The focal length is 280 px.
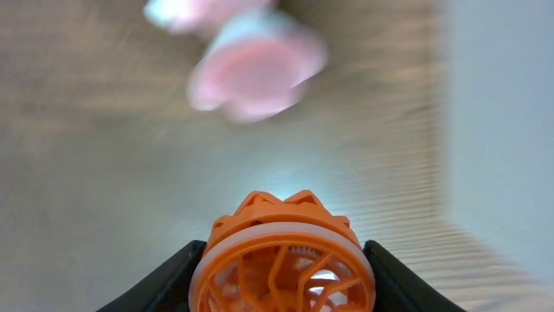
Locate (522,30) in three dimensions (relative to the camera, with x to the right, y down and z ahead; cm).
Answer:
(16.4, -8.5, 18.8)

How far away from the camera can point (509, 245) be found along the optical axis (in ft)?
0.728

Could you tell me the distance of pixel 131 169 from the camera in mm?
191

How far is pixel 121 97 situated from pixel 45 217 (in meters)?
0.102

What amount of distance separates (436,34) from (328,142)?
101mm

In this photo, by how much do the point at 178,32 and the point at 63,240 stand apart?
166 millimetres

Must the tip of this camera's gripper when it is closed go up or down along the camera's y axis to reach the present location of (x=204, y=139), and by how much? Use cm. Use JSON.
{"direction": "up", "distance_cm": 4.5}

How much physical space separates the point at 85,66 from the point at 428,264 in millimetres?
284

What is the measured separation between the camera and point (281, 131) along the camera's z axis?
19.3 cm

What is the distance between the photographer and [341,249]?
0.072m

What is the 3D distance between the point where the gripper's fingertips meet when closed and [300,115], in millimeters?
115

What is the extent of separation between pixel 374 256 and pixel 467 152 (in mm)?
167

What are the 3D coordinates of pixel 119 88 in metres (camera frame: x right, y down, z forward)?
(-0.103, -0.044, 0.180)

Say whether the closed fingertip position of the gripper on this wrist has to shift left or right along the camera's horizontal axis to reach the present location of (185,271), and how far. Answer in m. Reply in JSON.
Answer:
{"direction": "left", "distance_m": 0.024}

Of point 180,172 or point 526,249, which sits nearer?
point 180,172

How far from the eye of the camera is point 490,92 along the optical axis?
0.640ft

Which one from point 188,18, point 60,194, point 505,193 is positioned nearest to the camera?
point 188,18

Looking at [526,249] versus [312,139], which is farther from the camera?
[526,249]

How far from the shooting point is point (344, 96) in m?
0.191

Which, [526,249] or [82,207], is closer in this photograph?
[82,207]

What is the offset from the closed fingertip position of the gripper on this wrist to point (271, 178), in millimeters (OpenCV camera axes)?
(-4, -18, 104)

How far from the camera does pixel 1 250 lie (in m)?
0.197

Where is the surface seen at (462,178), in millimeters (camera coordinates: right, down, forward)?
(136, 17, 207)

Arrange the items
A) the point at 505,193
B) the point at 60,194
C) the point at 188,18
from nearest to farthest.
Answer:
the point at 188,18, the point at 60,194, the point at 505,193

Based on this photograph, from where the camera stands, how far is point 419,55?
0.616 ft

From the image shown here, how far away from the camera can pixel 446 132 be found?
19.9 cm

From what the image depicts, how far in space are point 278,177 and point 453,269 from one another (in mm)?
162
